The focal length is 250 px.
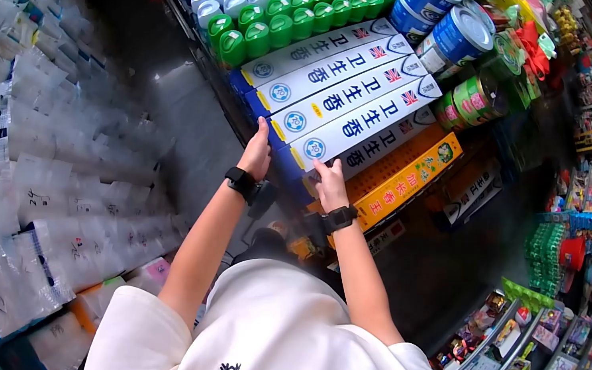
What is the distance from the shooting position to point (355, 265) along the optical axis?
1.293 feet

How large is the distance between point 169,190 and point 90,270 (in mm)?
972

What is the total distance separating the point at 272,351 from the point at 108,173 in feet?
2.62

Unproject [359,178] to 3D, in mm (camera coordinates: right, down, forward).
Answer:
(165, -16, 616)

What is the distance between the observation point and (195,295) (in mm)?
300

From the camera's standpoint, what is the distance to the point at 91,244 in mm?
430

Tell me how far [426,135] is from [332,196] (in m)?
0.43

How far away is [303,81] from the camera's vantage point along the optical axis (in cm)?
52.3

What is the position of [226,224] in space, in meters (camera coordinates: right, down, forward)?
(-0.111, 0.063, 0.380)

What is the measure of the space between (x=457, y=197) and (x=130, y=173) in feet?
4.26

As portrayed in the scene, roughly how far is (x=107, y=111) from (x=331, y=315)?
1.23 meters

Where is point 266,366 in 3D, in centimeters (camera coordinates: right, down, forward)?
(-2.4, 15.4, 16.5)

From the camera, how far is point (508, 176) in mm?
871

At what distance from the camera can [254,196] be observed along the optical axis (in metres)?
0.42

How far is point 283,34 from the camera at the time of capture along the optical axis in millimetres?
501

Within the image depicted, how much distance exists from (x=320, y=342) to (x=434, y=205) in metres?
0.76

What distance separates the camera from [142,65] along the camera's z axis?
51.75 inches

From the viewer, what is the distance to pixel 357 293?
0.38 m
